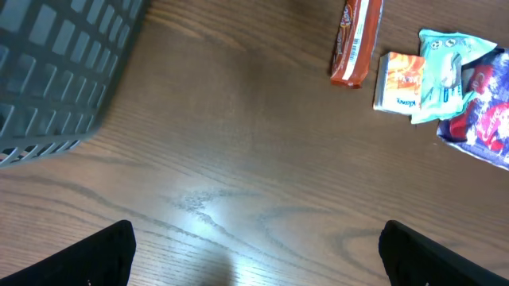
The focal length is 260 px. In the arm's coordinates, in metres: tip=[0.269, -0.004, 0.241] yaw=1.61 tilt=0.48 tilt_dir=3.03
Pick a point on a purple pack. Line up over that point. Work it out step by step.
Purple pack: pixel (474, 132)
Spot straight below the gripper: (242, 171)
Error right in the picture ≈ 0.284 m
Error up in the picture ≈ 0.052 m
Picture right, in the arm's axes = (cos(yaw), sin(yaw)) = (cos(1.61), sin(1.61)) = (-0.039, 0.999)
Picture up, in the arm's axes = (-sin(yaw), cos(yaw)) = (-0.999, -0.039)
Move = error right · picture right + error up · picture up = 0.284 · (-0.039, 0.999) + 0.052 · (-0.999, -0.039) = (-0.063, 0.282) m
New position = tip + move = (0.269, -0.004) + (-0.063, 0.282) = (0.206, 0.278) m
Distance to move = √((-0.063)² + 0.282²) = 0.289 m
Lined up before moving (within 0.02 m)? 0.289 ≥ 0.02, so no
